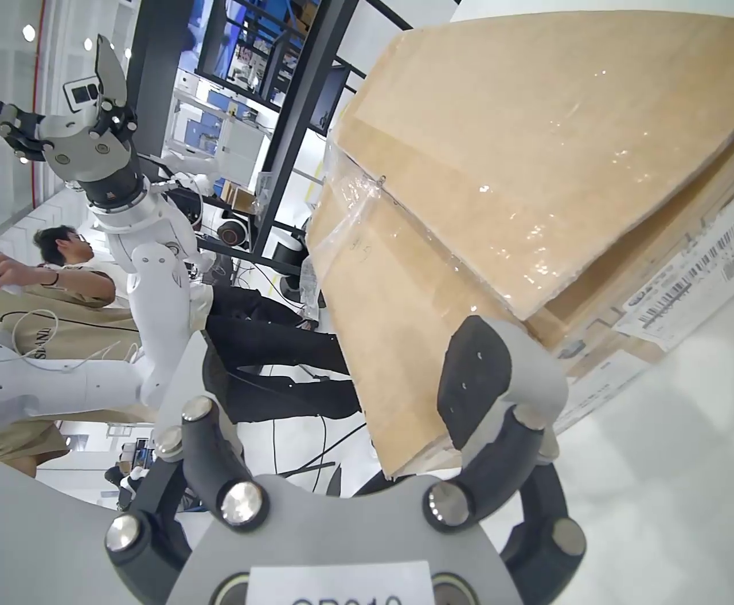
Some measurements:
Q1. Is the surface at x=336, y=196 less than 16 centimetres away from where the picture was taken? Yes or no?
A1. no

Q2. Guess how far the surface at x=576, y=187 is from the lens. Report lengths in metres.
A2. around 0.098 metres

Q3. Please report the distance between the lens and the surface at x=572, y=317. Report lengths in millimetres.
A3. around 100 millimetres

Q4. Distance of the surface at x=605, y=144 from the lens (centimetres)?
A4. around 9.2 centimetres

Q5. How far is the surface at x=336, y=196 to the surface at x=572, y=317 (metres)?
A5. around 0.258 metres

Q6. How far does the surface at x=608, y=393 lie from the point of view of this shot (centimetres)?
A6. around 19.0 centimetres

